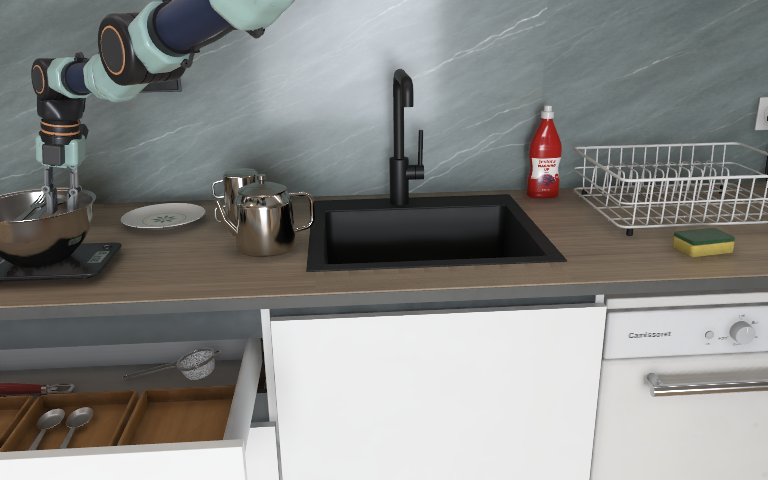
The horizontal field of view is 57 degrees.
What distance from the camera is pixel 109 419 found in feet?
3.832

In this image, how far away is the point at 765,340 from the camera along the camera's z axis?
1.326m

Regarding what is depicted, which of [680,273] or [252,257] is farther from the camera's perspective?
[252,257]

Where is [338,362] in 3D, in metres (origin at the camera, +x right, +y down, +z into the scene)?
(-0.082, 0.221, 1.262)

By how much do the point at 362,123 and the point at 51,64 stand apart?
74.6cm

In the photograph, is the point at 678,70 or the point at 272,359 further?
the point at 678,70

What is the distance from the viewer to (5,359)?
132.9 cm

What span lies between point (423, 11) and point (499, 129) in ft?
1.121

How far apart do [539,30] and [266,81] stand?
26.09 inches

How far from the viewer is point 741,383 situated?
1.293 m

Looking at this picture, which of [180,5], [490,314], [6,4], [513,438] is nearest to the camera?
[180,5]

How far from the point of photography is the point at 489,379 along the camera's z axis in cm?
129.6

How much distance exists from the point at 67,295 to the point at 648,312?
3.397 ft

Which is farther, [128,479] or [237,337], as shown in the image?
[237,337]

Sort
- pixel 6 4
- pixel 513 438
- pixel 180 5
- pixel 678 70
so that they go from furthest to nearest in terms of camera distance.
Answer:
pixel 678 70 > pixel 6 4 > pixel 513 438 > pixel 180 5

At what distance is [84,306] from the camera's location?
46.36 inches

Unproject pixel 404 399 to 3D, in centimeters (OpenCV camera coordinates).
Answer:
(3.8, 29.5, 129.7)

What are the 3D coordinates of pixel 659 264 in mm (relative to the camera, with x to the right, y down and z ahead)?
(512, 46, 1302)

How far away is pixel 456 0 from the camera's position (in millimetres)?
1638

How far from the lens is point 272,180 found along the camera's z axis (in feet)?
5.741

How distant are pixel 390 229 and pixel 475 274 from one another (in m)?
0.436

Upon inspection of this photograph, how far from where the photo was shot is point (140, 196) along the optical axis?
1.740 m

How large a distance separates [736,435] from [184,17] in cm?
127.7
